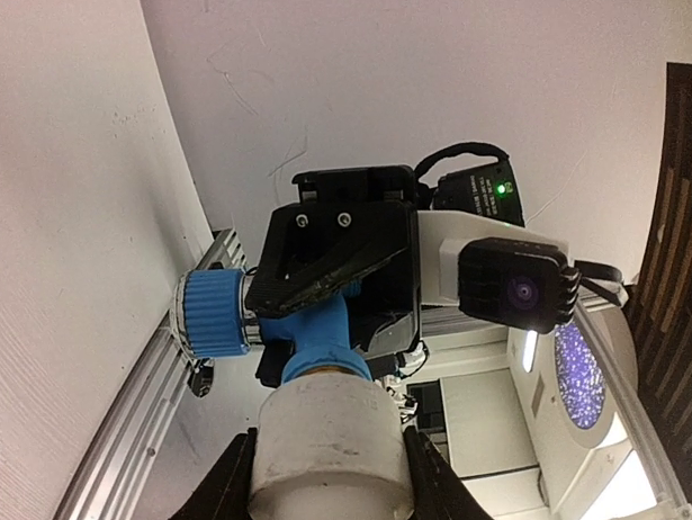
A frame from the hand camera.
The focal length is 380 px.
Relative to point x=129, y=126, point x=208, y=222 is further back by 27 centimeters.
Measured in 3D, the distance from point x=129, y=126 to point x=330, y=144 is 34 centimeters.
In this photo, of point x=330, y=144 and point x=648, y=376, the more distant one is point x=648, y=376.
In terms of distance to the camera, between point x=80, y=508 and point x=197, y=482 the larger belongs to point x=197, y=482.
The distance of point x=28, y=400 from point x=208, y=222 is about 53 centimeters.
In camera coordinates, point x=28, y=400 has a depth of 27 centimeters.
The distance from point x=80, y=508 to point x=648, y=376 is 304 centimeters.
